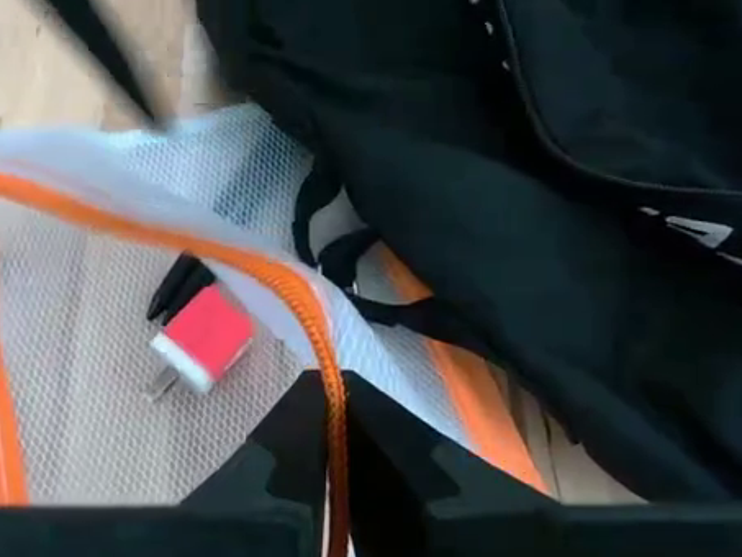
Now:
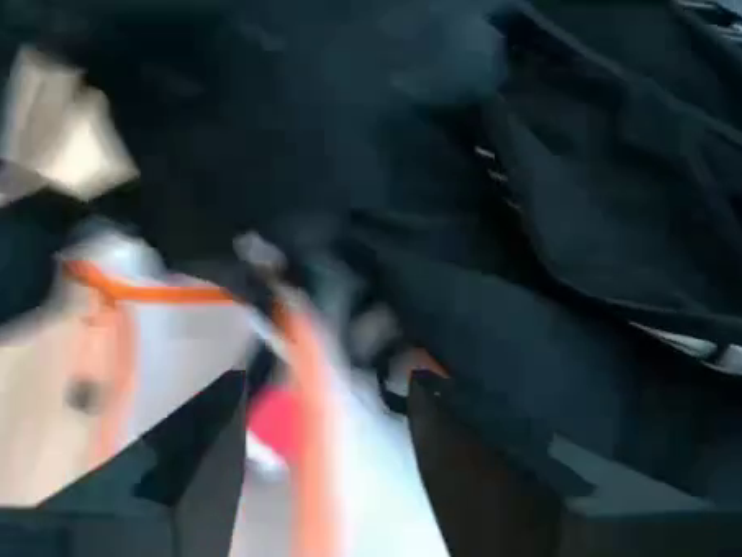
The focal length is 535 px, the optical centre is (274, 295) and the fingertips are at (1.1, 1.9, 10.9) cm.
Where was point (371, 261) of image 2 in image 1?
[318, 130]
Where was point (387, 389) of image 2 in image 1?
[356, 294]
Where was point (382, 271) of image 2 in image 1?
[335, 144]
